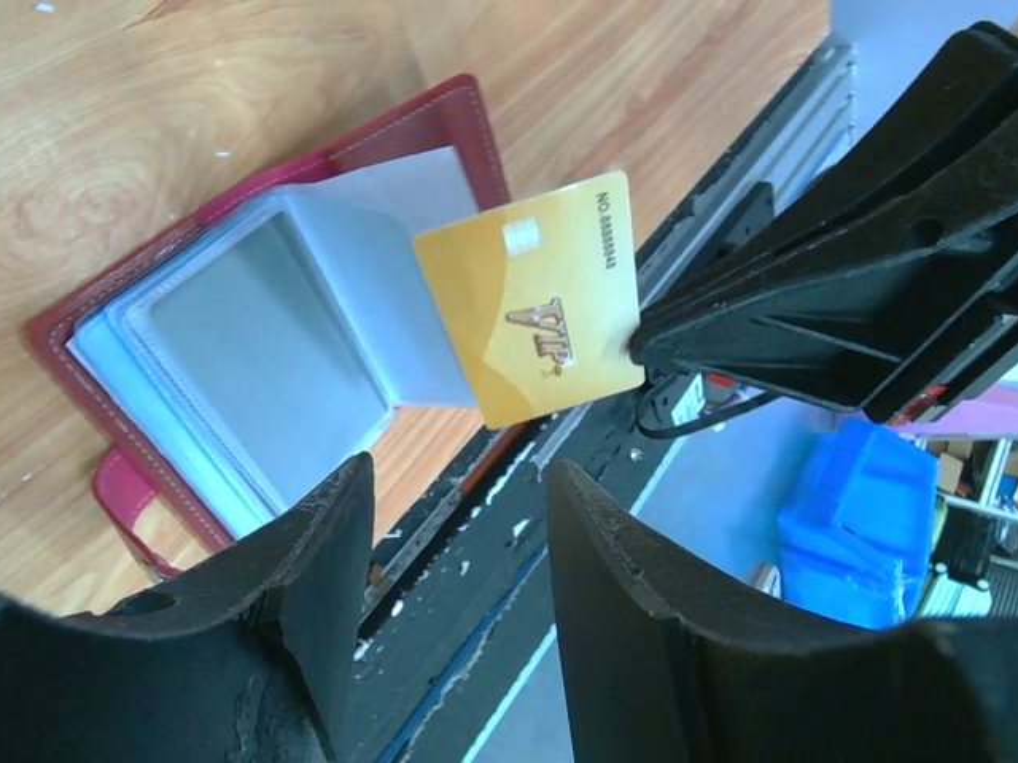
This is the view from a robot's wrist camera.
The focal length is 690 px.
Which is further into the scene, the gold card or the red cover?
My answer is the red cover.
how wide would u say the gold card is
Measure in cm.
Probably around 5.3 centimetres.
